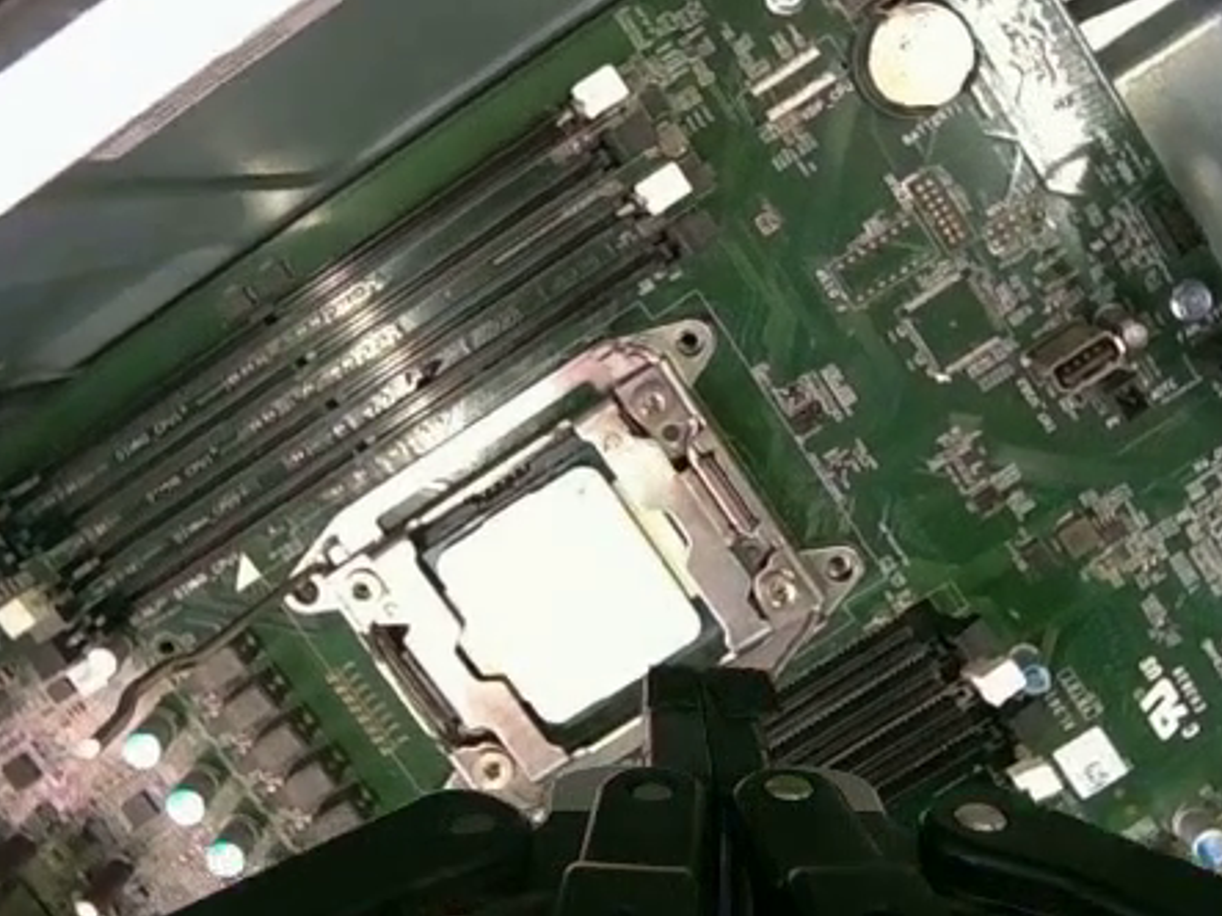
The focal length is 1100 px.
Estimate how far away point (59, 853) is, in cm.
23.4
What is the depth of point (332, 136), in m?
0.171
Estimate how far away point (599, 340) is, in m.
0.217
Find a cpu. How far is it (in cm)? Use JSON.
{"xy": [564, 586], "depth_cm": 21.8}
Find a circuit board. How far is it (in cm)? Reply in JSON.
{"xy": [972, 313], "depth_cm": 21.9}
